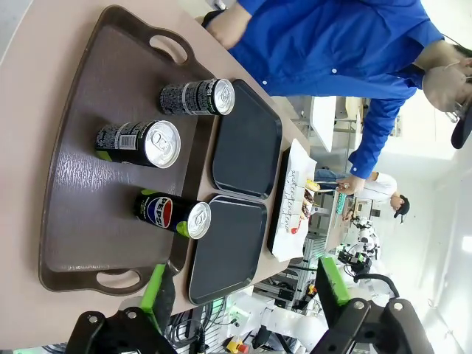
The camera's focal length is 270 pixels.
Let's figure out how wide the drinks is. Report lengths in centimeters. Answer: Approximately 4.7 centimetres.
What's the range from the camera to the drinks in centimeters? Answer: Approximately 26.0 centimetres.
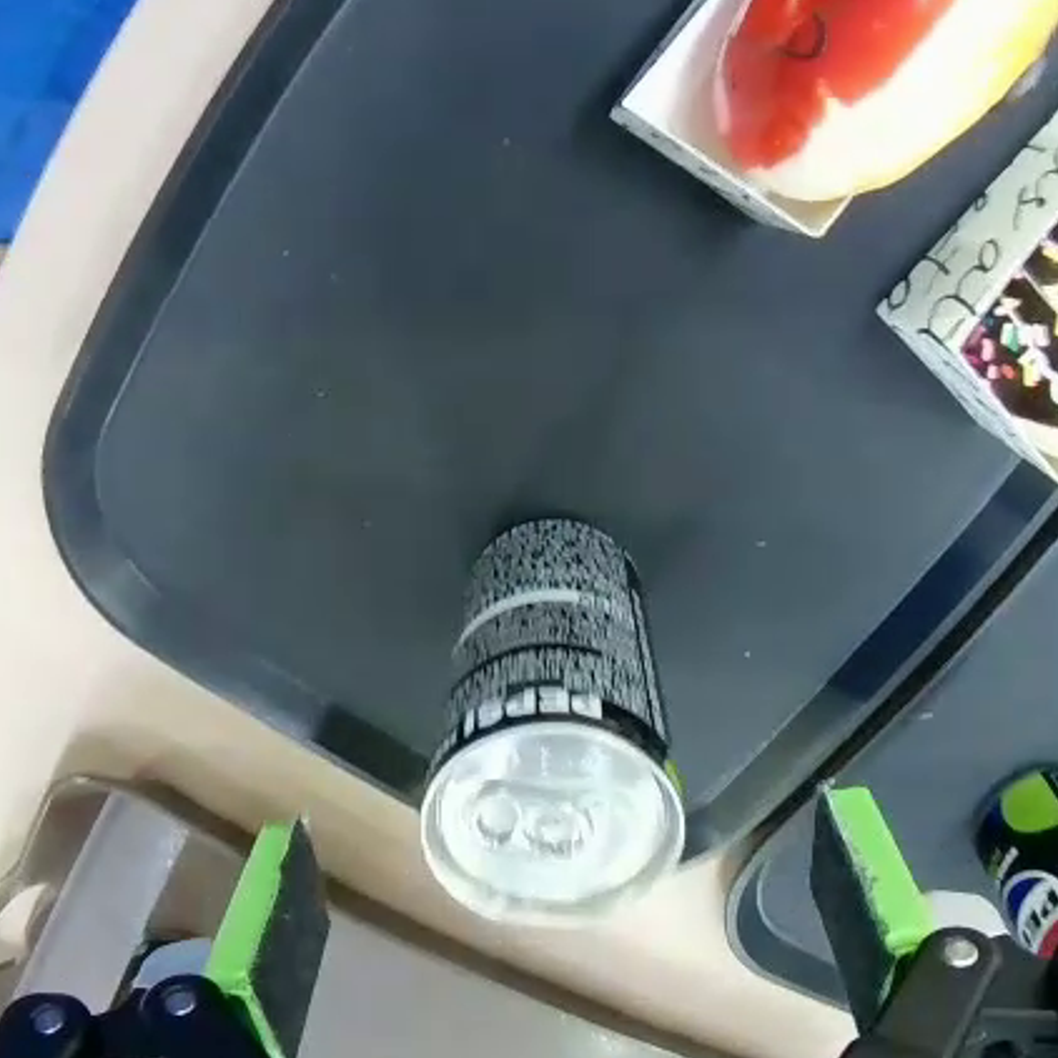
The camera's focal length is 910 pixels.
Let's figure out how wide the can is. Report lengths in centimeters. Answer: Approximately 4.2 centimetres.
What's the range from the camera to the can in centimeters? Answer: Approximately 16.1 centimetres.
